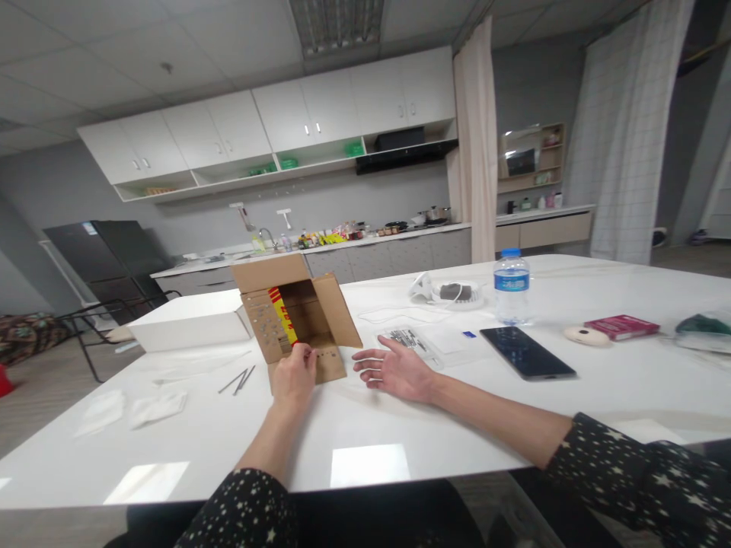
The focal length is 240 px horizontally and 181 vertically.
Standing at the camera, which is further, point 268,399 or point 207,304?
point 207,304

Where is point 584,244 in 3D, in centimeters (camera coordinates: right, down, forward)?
(235.9, -41.8, 281.9)

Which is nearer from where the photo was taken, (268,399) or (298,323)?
(268,399)

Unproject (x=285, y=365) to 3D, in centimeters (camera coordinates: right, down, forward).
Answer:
(-13.8, 20.9, 39.6)

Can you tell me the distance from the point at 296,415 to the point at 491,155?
93.55 inches

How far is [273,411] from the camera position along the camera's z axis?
13.39 inches

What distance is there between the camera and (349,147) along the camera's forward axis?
2.257 meters

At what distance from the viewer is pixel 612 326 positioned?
508mm

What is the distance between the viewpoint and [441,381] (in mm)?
351

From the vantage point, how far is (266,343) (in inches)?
18.86

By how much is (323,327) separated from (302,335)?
72mm

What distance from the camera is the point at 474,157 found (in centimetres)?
204.5

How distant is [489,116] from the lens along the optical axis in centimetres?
174.9

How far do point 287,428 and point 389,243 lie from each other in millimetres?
2148

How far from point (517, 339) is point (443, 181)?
256.6 cm

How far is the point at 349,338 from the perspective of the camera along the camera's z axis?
18.55 inches

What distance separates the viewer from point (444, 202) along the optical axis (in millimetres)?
2640

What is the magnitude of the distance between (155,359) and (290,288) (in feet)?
1.633

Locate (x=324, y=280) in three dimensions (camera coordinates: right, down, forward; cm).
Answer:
(-8.3, 1.8, 46.9)

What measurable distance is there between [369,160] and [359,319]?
2155 millimetres
